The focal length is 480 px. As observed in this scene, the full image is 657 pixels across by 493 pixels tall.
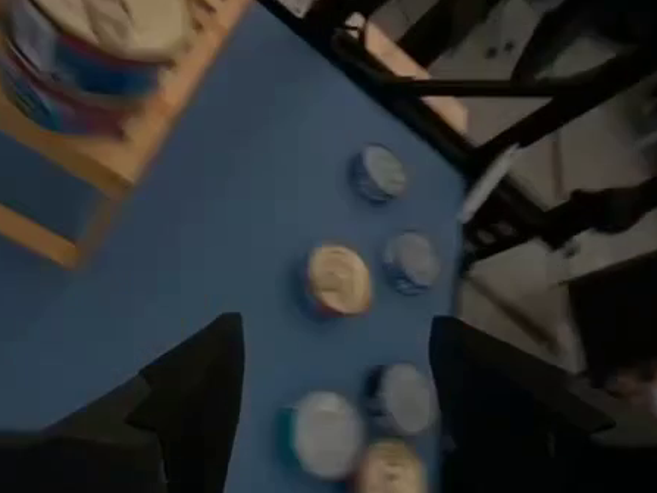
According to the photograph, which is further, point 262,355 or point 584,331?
point 584,331

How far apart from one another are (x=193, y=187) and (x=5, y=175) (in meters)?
0.178

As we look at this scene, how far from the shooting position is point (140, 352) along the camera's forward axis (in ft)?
1.357

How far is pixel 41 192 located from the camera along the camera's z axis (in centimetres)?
41.3

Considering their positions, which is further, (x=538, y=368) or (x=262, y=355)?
(x=262, y=355)

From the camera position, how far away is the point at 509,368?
8.0 centimetres

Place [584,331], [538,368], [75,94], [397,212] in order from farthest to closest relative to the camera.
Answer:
[584,331]
[397,212]
[75,94]
[538,368]

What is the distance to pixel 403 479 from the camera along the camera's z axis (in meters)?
0.483

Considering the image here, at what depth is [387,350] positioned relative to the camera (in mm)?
602

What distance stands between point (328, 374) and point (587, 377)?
7.887 ft

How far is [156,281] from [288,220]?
0.190 metres

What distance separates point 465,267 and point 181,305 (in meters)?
0.487

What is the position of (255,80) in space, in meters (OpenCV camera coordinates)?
(-0.100, -0.224, 0.642)

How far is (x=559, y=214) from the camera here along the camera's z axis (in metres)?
0.968

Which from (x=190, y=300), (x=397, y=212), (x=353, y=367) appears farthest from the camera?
(x=397, y=212)

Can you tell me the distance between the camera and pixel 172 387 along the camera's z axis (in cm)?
6.9

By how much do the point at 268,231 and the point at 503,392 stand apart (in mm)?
489

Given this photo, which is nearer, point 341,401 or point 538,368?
point 538,368

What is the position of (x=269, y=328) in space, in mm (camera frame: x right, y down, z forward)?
(-64, 89, 507)

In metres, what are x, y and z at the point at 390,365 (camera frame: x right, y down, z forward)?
(0.076, 0.148, 0.592)

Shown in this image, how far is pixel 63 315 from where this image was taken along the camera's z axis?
38.6 cm

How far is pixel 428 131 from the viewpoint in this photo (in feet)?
2.773

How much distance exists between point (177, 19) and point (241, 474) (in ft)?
1.231
